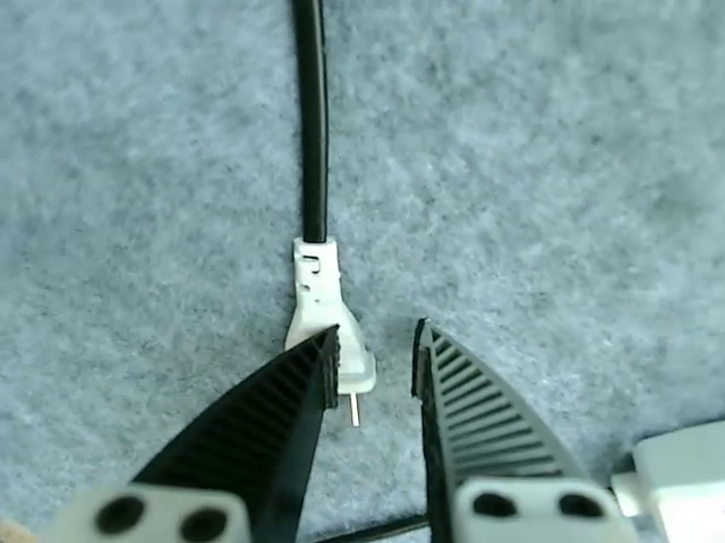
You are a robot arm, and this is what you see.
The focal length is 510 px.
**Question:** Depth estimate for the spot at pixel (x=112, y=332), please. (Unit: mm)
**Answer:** Approx. 137 millimetres

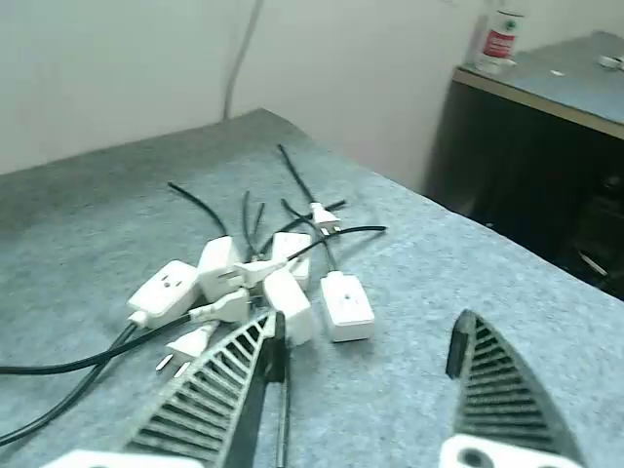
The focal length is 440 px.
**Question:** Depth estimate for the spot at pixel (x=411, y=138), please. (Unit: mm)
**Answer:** Approx. 1019 millimetres

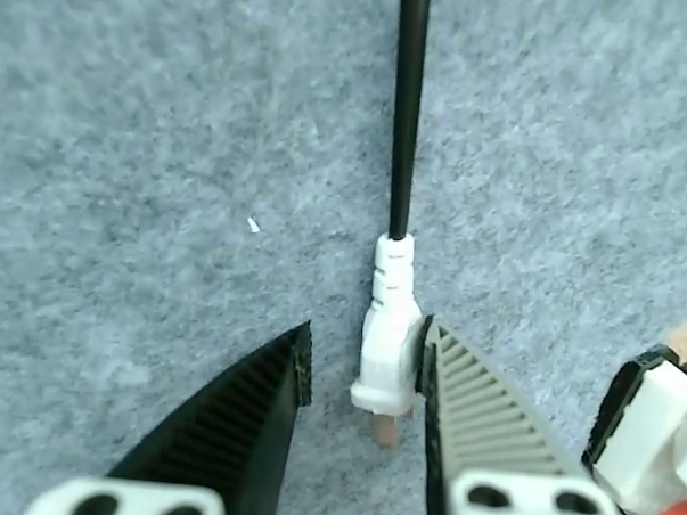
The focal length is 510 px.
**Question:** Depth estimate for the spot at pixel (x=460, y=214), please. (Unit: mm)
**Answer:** Approx. 119 millimetres

